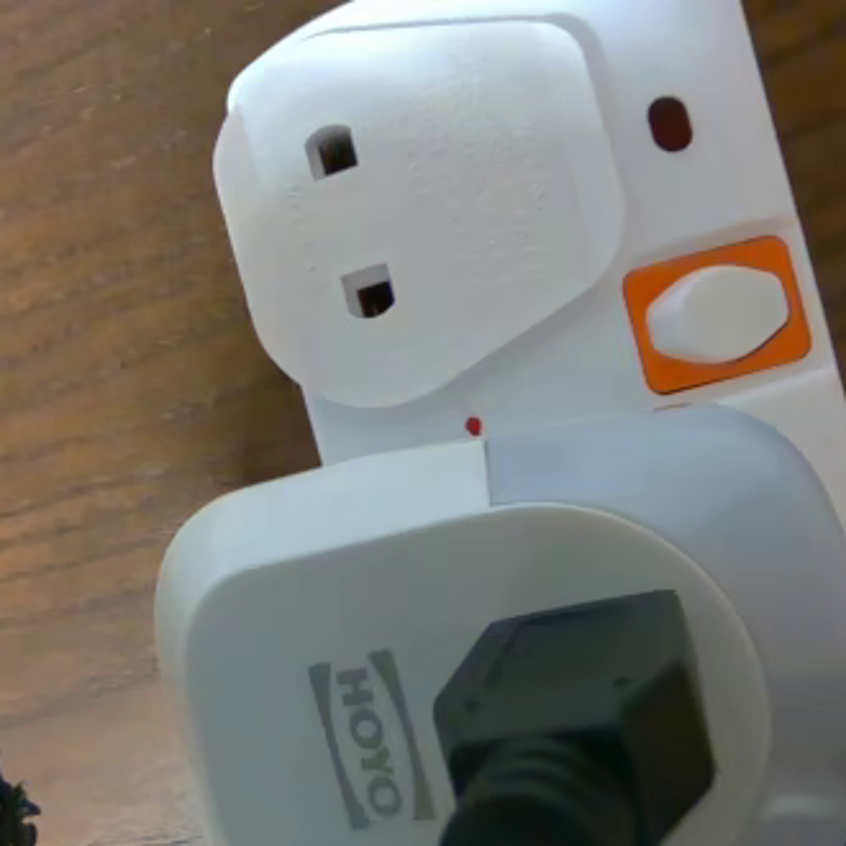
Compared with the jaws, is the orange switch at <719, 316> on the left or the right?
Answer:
right
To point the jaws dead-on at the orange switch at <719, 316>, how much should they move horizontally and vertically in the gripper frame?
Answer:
right by 0.044 m and up by 0.045 m
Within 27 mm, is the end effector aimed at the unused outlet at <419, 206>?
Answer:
no
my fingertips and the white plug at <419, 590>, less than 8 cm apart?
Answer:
yes
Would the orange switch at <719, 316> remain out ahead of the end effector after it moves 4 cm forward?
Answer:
no
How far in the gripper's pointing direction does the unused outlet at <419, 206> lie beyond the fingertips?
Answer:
about 0.037 m
